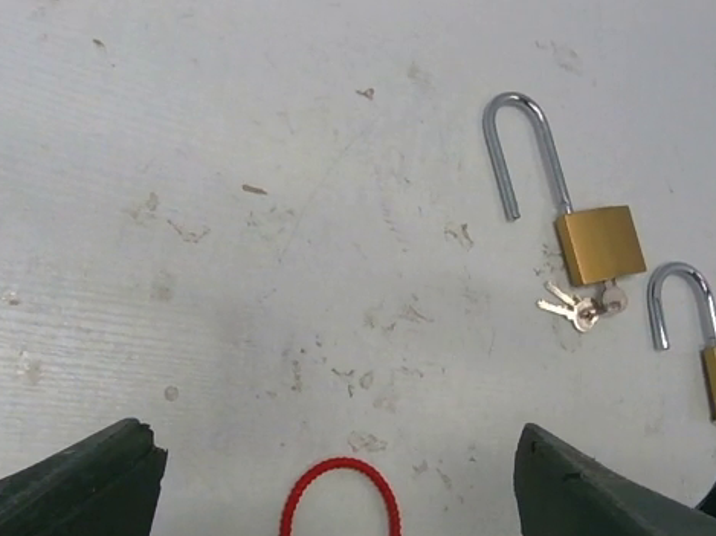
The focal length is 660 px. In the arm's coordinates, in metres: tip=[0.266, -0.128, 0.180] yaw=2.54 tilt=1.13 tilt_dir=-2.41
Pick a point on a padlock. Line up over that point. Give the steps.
Padlock: pixel (715, 355)
Going straight down, the gripper lands at: (180, 457)
Gap right in the picture: about 0.349 m
Gap up in the picture: about 0.077 m
Picture right, in the arm's axes = (cos(yaw), sin(yaw)) = (cos(2.54), sin(2.54)) = (-0.824, 0.566)
Picture up, in the arm's axes = (-sin(yaw), cos(yaw)) = (-0.566, -0.824)
Move = gap right * picture right + gap up * picture up = 0.349 * (-0.824, 0.566) + 0.077 * (-0.566, -0.824) = (-0.331, 0.134) m
New position = tip + move = (0.266, -0.128) + (-0.331, 0.134) = (-0.065, 0.006) m
Distance to move = sqrt((-0.331)^2 + 0.134^2) = 0.357 m
Lined up to begin with (within 0.02 m)? 0.357 >= 0.02, so no
